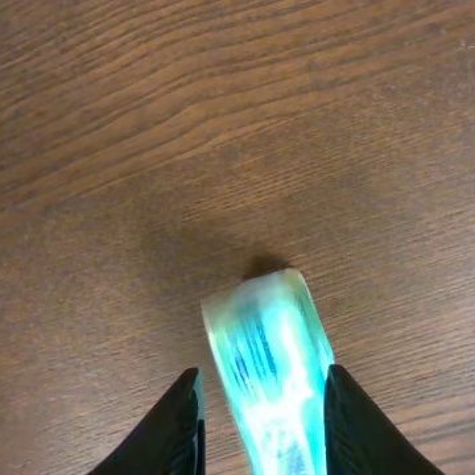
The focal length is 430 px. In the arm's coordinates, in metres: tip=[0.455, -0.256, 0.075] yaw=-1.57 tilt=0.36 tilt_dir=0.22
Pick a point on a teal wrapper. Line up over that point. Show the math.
Teal wrapper: at (271, 347)
Where the gripper would land: (273, 344)
Error right in the image ≈ -0.001 m
Error up in the image ≈ -0.001 m
Image right, in the arm's axes = (cos(yaw), sin(yaw)) = (cos(-1.57), sin(-1.57)) = (0.001, -1.000)
Image up, in the arm's axes = (-sin(yaw), cos(yaw)) = (1.000, 0.001)
Move = error right × image right + error up × image up = -0.001 × (0.001, -1.000) + (-0.001) × (1.000, 0.001) = (-0.001, 0.001) m
Target = tip + move = (0.455, -0.256) + (-0.001, 0.001) = (0.454, -0.255) m
Length of the move = √((-0.001)² + 0.001²) = 0.001 m
Already lined up (within 0.02 m)? 0.001 < 0.02, so yes
